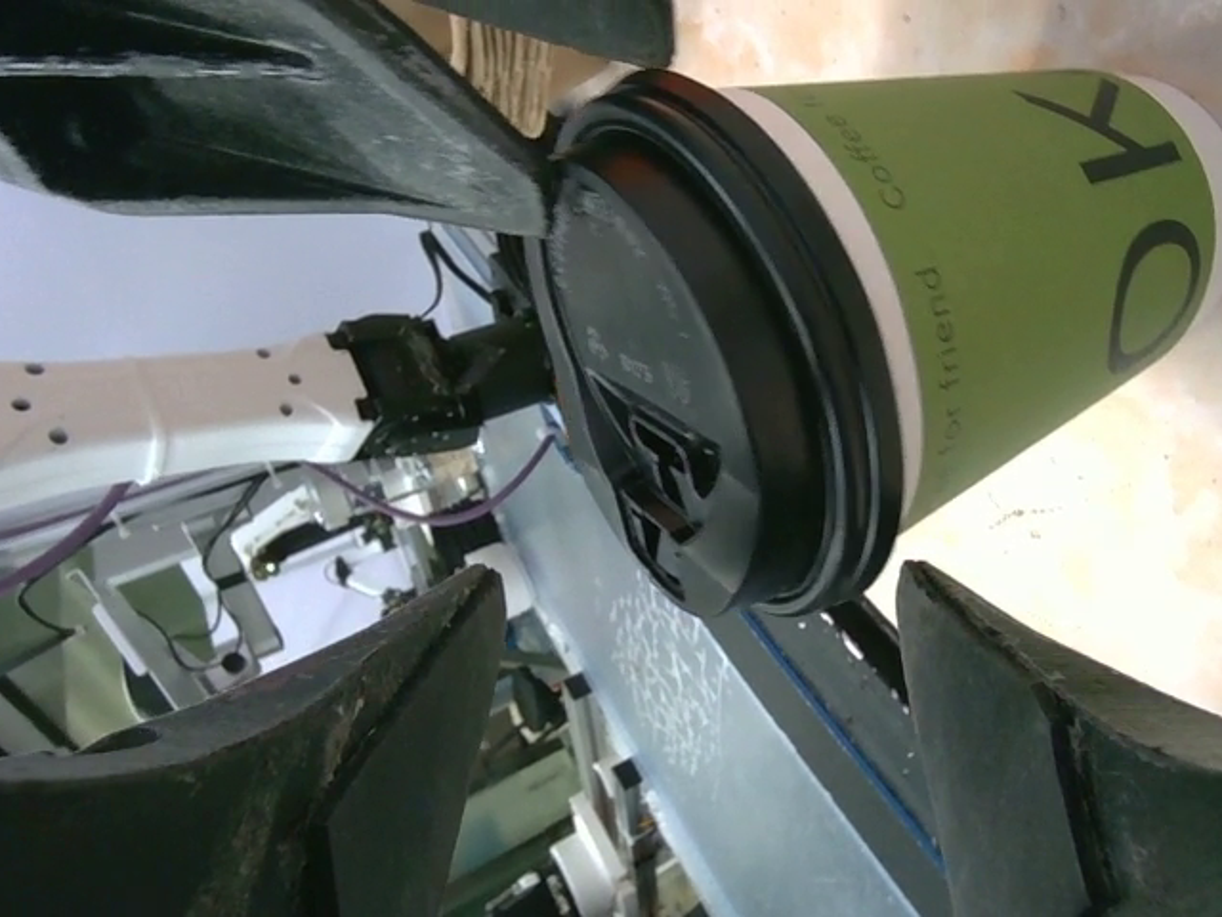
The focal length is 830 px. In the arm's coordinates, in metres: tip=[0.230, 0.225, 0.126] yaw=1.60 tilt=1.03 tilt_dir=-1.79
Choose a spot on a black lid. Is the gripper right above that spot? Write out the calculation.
Black lid: pixel (736, 444)
Going straight down, the gripper lands at: (700, 577)
Error right in the image ≈ 0.019 m
Error up in the image ≈ 0.044 m
Image right, in the arm's axes = (cos(yaw), sin(yaw)) = (cos(1.60), sin(1.60)) = (-0.029, 1.000)
Image up, in the arm's axes = (-sin(yaw), cos(yaw)) = (-1.000, -0.029)
Move = error right × image right + error up × image up = 0.019 × (-0.029, 1.000) + 0.044 × (-1.000, -0.029) = (-0.045, 0.018) m
Goal = tip + move = (0.230, 0.225) + (-0.045, 0.018) = (0.185, 0.243) m
Length of the move = √((-0.045)² + 0.018²) = 0.048 m
Lined up (within 0.02 m)? 0.048 ≥ 0.02, so no
